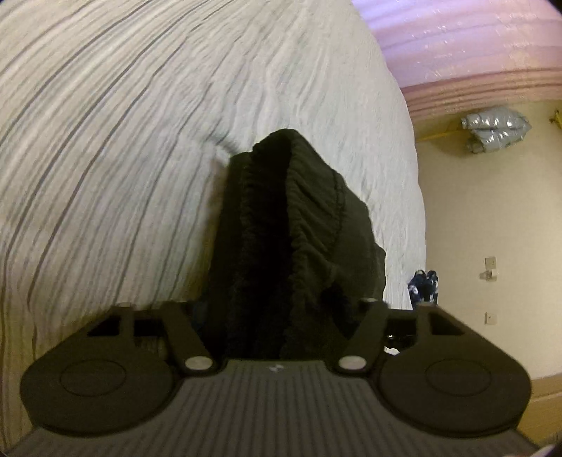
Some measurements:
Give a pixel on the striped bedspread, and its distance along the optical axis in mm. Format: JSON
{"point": [123, 141], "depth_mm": 95}
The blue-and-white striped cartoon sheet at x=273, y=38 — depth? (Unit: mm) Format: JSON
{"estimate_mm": null}
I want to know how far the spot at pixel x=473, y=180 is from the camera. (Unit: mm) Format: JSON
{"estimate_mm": 1736}
